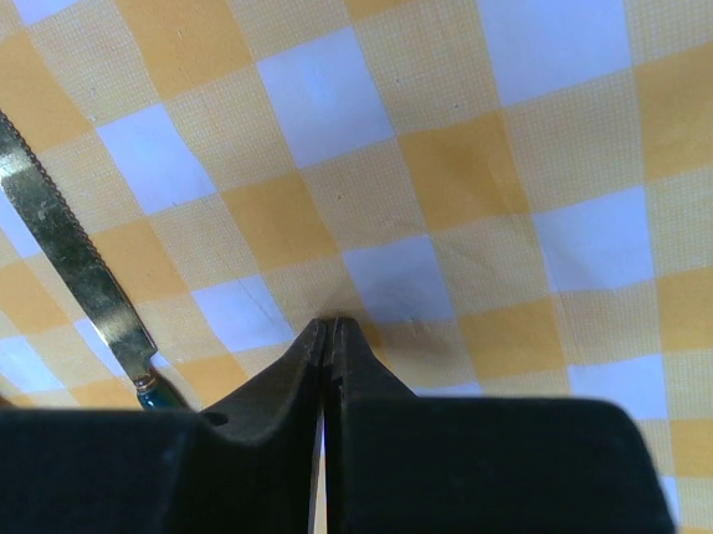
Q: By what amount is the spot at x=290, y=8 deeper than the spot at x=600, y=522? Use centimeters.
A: 7.4 centimetres
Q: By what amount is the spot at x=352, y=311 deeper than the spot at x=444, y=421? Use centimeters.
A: 11.0 centimetres
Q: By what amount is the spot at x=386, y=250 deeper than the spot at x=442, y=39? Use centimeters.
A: 2.9 centimetres
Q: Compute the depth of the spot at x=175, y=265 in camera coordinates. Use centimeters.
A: 14.7 centimetres
